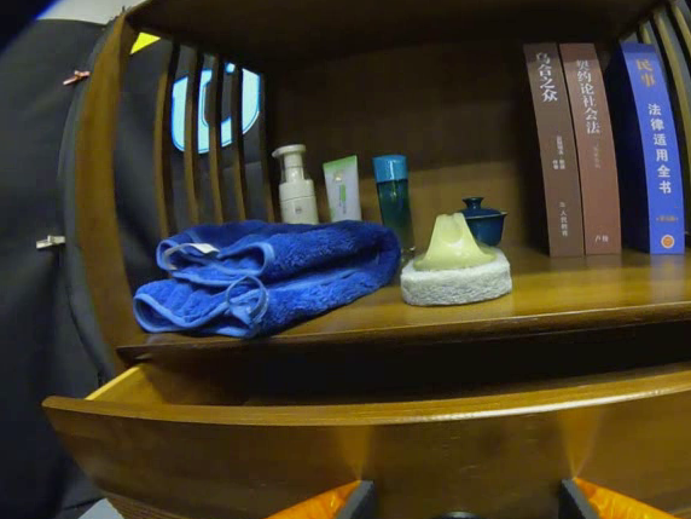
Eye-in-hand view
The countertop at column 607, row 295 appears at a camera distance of 191 mm.
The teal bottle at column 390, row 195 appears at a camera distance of 456 mm.
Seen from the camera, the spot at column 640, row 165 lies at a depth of 291 mm.
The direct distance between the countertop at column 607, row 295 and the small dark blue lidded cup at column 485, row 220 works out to 215 mm.
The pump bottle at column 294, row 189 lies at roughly 480 mm from the camera.
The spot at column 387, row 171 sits 447 mm from the camera.
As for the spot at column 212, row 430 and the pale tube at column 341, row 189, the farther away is the pale tube at column 341, row 189.
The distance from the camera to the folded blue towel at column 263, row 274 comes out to 256 mm.
